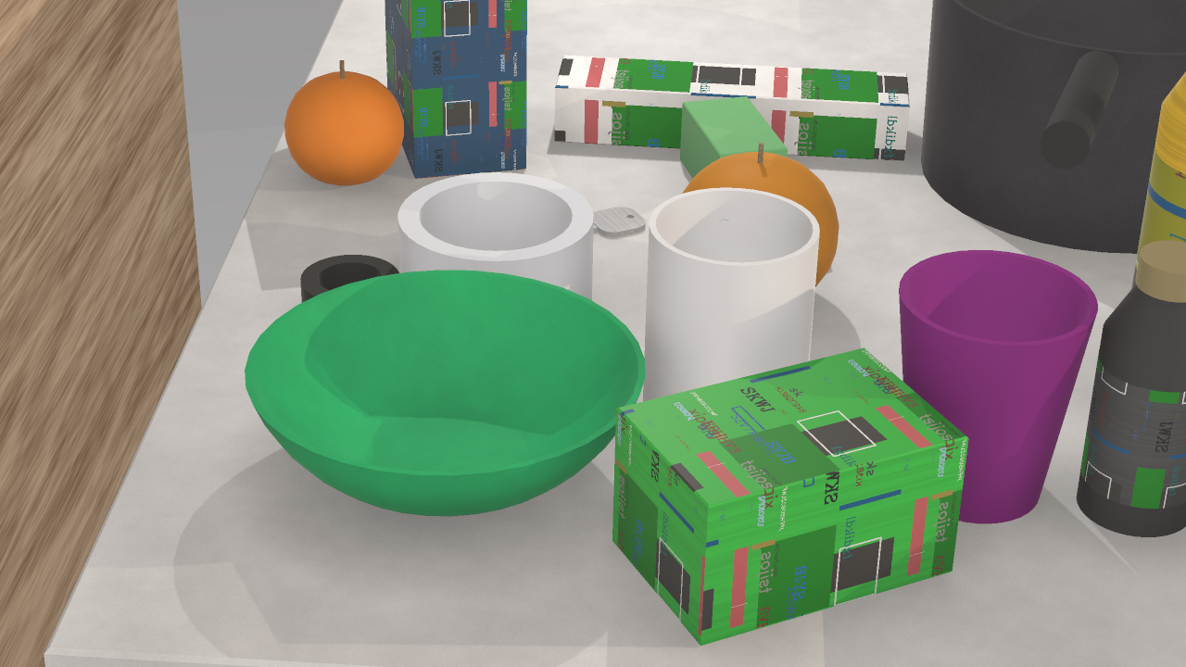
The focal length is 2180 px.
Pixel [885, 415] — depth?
35.1 inches
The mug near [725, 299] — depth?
37.2 inches
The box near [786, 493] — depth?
33.3 inches
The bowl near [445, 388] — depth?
40.0 inches
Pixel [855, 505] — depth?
34.1 inches
